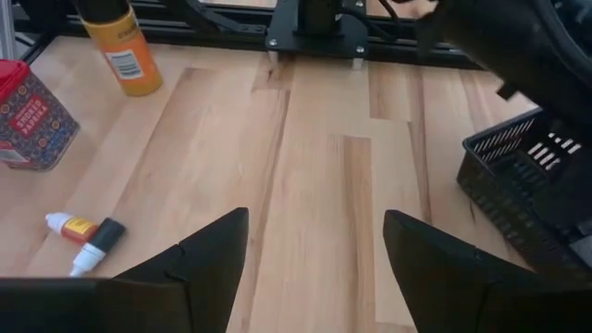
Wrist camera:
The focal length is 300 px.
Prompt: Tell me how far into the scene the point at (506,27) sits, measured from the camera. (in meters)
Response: 0.176

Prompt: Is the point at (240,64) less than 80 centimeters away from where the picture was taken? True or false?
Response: True.

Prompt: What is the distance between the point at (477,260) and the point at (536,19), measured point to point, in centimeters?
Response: 17.4

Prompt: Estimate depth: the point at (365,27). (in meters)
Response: 0.382

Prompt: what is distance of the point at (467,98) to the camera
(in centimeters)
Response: 35.1

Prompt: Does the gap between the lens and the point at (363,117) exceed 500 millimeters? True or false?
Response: False.

